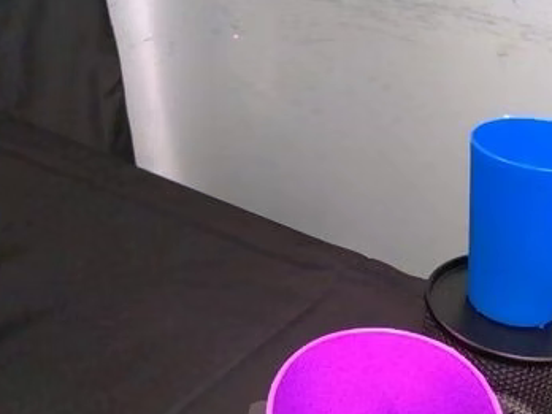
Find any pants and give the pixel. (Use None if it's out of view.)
None
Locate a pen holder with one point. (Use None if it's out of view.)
(540, 378)
